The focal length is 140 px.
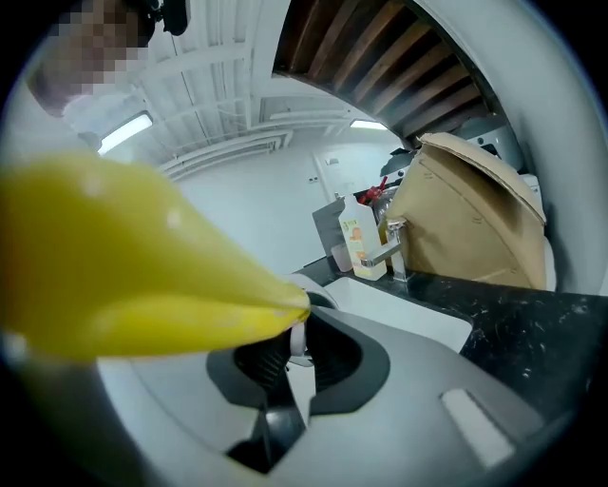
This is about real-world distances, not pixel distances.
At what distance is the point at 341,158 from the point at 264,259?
2526mm

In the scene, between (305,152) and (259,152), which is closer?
(259,152)

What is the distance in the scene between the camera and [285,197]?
240.9 cm

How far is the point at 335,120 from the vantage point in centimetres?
206.5

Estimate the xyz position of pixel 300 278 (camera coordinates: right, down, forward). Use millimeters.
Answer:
(-5, 59, 210)

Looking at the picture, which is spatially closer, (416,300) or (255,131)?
(416,300)

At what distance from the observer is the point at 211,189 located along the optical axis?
205.2 centimetres

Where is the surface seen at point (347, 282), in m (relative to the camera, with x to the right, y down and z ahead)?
(0.155, 0.156, 0.494)

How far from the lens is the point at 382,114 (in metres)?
1.37

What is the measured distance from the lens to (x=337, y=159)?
2722 mm

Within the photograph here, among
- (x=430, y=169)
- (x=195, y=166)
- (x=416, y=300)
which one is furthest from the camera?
(x=195, y=166)

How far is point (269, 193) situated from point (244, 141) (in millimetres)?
911

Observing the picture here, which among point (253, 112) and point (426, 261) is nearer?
point (426, 261)

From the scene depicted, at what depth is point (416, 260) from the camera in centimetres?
34.0

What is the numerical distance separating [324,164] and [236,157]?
5.373 ft

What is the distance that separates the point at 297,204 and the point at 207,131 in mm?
1886

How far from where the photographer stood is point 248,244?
2219 millimetres

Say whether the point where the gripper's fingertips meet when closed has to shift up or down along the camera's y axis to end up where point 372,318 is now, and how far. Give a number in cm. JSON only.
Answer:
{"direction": "down", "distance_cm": 12.3}

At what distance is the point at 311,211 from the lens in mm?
2542

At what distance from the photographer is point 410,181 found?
0.26m

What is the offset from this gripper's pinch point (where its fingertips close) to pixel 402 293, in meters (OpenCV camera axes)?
(0.253, 0.084, 0.199)

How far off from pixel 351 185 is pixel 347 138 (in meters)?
1.17

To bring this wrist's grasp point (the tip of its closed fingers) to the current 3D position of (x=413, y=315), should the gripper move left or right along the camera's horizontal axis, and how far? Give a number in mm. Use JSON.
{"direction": "right", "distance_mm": 230}

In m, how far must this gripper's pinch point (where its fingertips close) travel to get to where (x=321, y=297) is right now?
0.11

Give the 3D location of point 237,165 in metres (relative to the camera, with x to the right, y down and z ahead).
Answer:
(-1.131, -1.259, 2.173)

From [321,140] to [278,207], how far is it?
1.72 m

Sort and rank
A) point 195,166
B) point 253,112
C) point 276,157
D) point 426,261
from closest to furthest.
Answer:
point 426,261 < point 253,112 < point 195,166 < point 276,157
